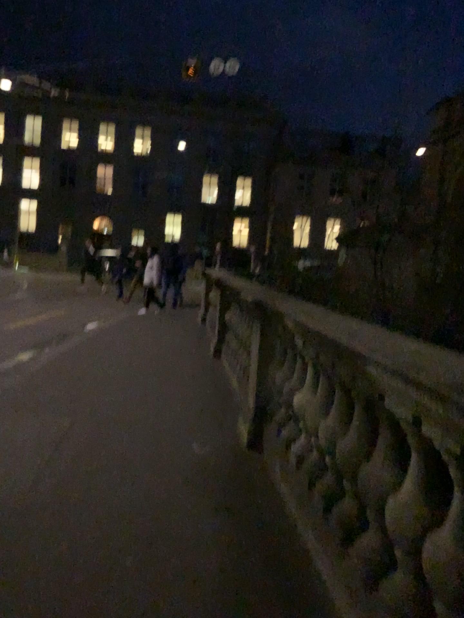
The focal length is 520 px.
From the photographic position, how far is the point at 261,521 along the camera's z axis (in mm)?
2713

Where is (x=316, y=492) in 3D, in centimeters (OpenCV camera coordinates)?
(41, 91, 248)

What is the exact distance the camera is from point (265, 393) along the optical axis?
3604 millimetres

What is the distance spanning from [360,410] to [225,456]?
1.76m

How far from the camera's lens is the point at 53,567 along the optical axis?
2.24 m

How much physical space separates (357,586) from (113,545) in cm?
116

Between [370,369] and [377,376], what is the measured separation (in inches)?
1.2

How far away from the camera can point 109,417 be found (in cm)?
434

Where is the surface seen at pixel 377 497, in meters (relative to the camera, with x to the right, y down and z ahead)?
(0.52, 0.70, 1.85)

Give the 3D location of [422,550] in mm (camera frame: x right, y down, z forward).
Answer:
(509, 659, 1376)

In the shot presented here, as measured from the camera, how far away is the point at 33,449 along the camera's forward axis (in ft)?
11.9

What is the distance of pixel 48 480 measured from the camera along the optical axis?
312cm

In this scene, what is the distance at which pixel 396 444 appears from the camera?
1751 mm

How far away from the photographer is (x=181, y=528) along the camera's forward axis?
2604mm

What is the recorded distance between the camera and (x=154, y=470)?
131 inches

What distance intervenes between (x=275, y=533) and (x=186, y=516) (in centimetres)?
48
